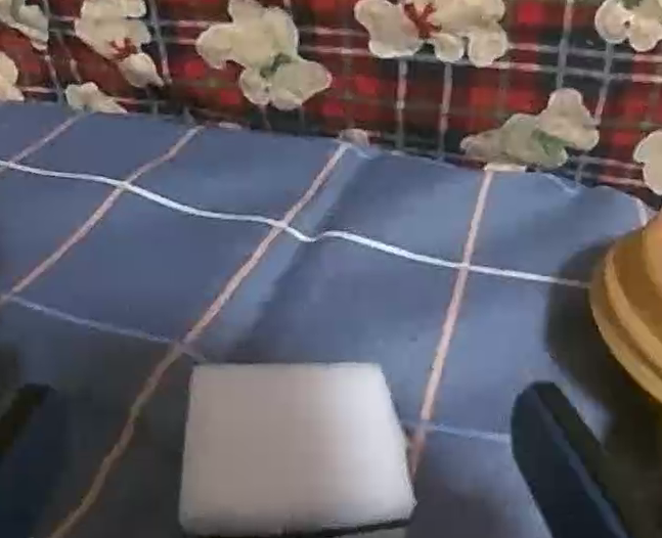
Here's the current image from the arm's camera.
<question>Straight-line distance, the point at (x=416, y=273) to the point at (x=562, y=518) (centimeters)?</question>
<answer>Approximately 18.4 centimeters</answer>
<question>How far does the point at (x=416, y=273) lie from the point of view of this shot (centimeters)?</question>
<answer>Approximately 27.2 centimeters</answer>
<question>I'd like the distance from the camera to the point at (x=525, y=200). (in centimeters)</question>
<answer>Approximately 31.9 centimeters</answer>
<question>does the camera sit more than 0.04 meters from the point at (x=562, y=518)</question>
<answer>Yes</answer>
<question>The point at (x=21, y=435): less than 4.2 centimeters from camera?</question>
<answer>No</answer>
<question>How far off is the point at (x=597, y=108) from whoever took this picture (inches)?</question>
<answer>Approximately 12.1 inches</answer>
